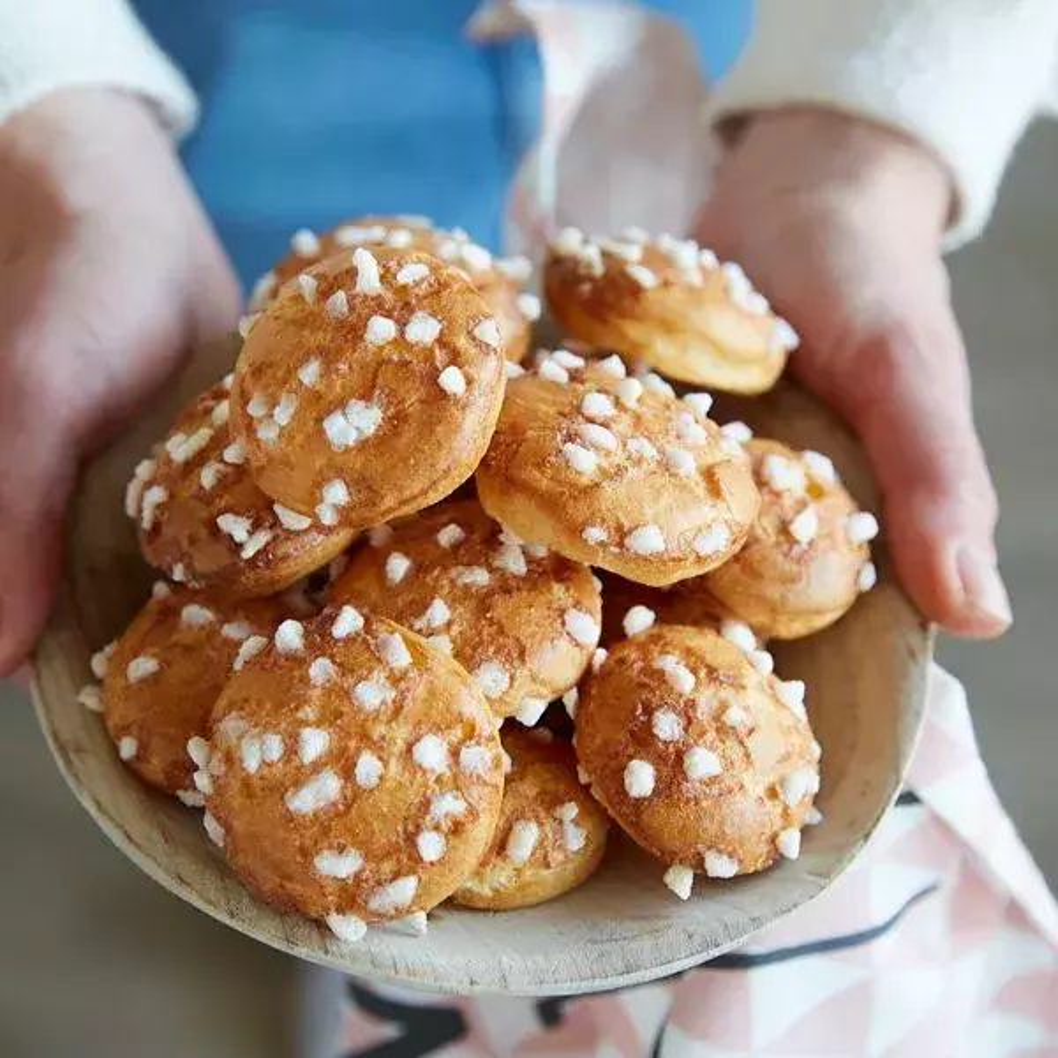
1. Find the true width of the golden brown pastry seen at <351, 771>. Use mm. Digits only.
62
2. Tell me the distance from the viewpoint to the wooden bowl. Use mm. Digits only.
438
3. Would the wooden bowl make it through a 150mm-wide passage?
no
